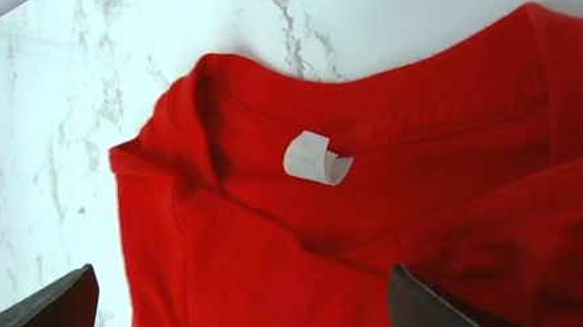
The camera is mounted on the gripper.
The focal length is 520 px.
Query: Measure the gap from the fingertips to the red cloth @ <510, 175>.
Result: ~7.8 cm
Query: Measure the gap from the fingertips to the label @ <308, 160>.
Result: ~5.7 cm
